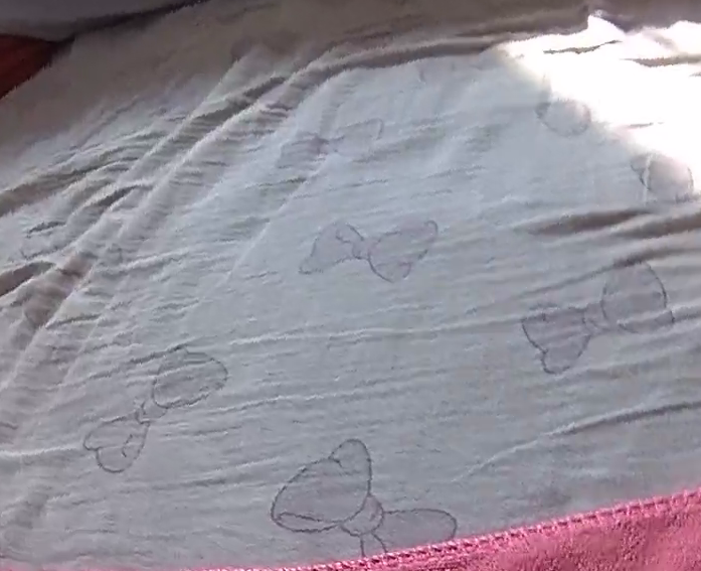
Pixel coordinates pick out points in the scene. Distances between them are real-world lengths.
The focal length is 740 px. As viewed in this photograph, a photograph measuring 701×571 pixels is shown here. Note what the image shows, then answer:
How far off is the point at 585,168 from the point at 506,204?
1.68 inches

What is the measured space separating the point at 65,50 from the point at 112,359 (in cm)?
50.7

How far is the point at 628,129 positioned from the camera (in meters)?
0.333

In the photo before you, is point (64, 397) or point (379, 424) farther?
point (64, 397)

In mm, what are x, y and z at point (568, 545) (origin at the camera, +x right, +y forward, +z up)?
(59, 185, -66)

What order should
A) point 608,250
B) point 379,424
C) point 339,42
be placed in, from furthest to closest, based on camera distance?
point 339,42
point 608,250
point 379,424

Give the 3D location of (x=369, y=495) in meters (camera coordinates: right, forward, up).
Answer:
(0.006, 0.217, -0.062)

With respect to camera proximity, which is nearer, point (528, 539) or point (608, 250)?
point (528, 539)

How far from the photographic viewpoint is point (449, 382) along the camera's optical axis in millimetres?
244

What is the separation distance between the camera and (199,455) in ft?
0.800

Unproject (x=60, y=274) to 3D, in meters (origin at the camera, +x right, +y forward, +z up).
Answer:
(-0.142, 0.354, 0.009)

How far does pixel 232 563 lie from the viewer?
20.8cm

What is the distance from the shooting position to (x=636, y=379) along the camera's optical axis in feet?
0.743

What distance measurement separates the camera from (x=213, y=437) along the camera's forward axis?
9.82 inches

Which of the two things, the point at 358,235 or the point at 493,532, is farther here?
the point at 358,235

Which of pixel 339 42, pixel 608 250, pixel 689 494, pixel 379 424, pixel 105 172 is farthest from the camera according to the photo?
pixel 339 42

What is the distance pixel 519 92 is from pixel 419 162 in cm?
7.9

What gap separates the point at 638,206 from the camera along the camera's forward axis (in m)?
0.288

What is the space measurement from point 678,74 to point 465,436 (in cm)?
25.5

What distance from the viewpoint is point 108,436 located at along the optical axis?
0.859ft

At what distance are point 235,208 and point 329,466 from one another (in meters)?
0.167

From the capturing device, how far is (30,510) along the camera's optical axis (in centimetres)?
24.1

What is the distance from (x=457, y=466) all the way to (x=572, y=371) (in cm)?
5.2
